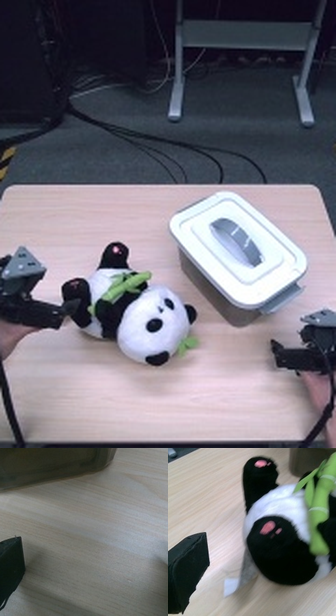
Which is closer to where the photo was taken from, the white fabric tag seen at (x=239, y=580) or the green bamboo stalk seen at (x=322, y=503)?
the green bamboo stalk
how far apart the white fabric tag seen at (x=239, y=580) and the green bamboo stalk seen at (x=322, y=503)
15.9 cm
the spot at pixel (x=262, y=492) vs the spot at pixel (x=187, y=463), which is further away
the spot at pixel (x=187, y=463)
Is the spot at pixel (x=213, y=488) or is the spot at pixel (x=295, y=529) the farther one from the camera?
the spot at pixel (x=213, y=488)
